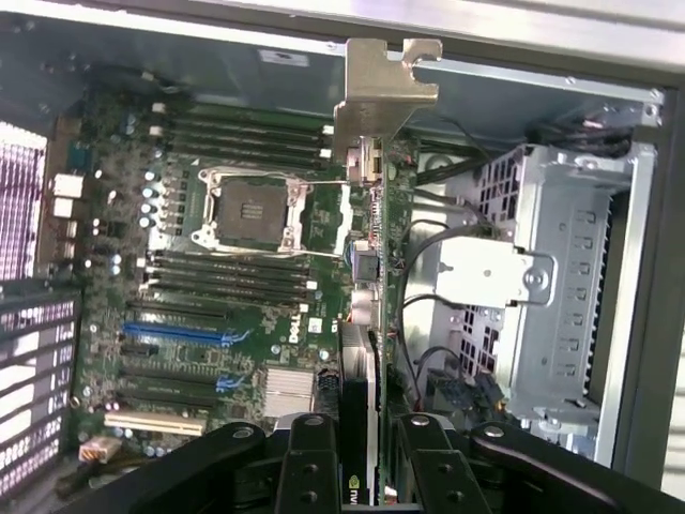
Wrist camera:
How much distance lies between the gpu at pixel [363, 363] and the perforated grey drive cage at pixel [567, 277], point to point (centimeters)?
23.4 cm
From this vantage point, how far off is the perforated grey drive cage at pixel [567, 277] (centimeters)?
30.6 cm
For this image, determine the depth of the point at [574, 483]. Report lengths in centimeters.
8.1 cm
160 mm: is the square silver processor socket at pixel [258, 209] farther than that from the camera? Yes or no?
yes
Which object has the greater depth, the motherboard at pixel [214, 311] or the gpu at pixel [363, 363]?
the motherboard
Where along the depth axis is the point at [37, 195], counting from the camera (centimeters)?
33.3 cm
